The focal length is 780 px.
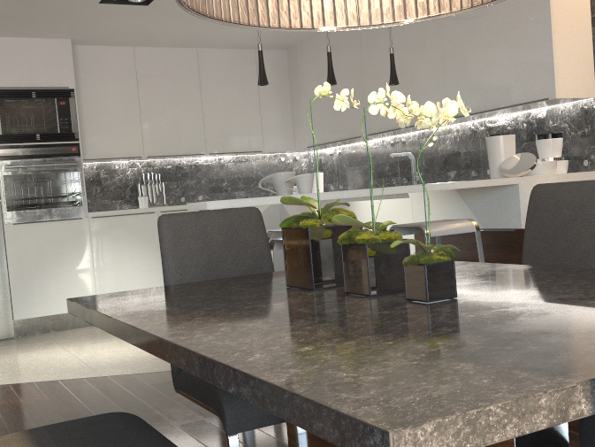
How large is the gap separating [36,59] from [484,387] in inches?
257

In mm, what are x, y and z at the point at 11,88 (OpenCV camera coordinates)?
(-2372, -1121, 6607)

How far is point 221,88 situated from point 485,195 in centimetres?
359

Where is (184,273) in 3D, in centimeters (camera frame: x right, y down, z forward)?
(-37, 16, 254)

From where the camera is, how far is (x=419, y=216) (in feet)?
18.4

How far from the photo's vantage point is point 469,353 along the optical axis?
1.01m

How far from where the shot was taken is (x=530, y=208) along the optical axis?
2524 millimetres

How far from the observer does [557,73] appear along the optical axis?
4.80 metres

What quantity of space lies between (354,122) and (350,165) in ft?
2.75

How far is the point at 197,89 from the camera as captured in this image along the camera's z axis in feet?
25.0

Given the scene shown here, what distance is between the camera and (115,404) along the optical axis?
4.03 metres

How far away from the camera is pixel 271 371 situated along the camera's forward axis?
1013 millimetres

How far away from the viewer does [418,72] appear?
19.8 ft

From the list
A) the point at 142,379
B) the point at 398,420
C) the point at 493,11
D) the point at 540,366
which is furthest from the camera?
the point at 493,11

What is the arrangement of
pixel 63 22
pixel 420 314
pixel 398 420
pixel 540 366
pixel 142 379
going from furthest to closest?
pixel 63 22 > pixel 142 379 > pixel 420 314 > pixel 540 366 > pixel 398 420

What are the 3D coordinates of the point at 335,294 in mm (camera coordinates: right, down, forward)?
(86, 159, 1744)

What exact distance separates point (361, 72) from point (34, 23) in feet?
8.81

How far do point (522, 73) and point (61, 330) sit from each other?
437 cm

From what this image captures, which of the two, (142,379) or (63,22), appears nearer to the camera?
(142,379)

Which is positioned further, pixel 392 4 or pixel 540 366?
pixel 392 4

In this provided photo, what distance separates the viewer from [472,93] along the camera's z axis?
5.50 meters

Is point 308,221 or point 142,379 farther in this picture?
point 142,379

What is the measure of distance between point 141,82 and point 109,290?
1.96 metres
